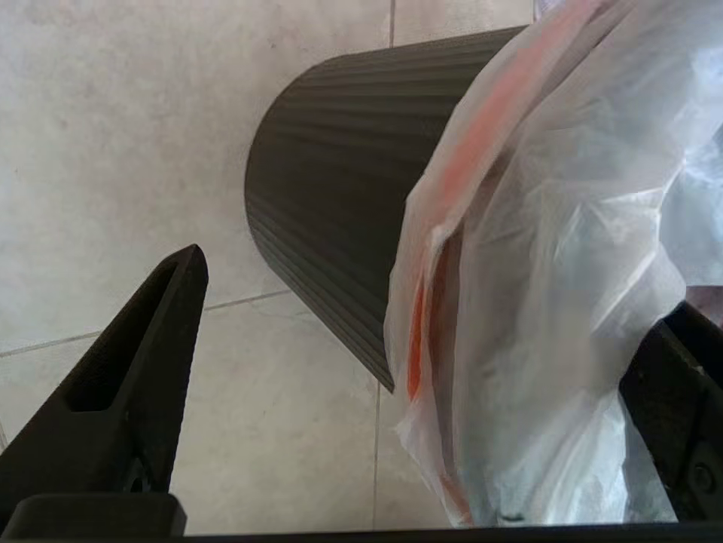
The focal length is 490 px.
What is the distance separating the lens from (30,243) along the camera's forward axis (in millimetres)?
299

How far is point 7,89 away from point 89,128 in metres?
0.045

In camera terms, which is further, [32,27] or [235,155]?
[235,155]

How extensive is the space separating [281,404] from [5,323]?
220 mm

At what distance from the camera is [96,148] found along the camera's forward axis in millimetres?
303

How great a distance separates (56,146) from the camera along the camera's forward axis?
0.292 metres

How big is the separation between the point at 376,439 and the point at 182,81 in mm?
385

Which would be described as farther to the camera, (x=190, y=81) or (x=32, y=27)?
(x=190, y=81)

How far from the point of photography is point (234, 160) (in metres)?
0.348

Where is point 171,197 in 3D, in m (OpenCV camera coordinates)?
(-0.131, -0.051, 0.334)

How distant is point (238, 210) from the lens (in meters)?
0.361

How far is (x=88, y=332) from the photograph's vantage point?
331 millimetres

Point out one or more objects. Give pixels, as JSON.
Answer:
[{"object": "bin", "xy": [334, 211]}]

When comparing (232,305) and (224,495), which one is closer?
(232,305)

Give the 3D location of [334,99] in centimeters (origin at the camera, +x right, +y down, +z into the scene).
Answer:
(-1.6, -9.7, 27.6)

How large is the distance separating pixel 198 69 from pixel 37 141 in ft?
0.351

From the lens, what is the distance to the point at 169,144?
323mm

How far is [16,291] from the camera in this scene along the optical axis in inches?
11.88
